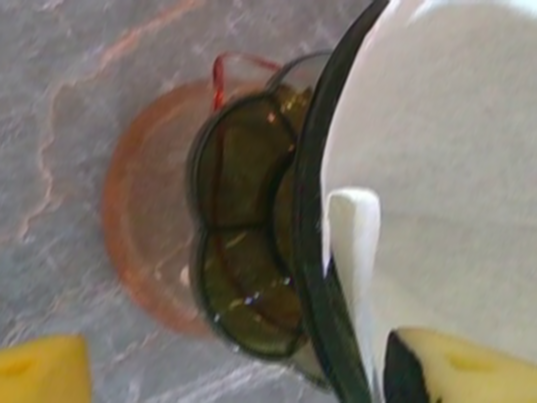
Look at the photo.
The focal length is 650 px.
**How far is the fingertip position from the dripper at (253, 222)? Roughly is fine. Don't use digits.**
eight centimetres

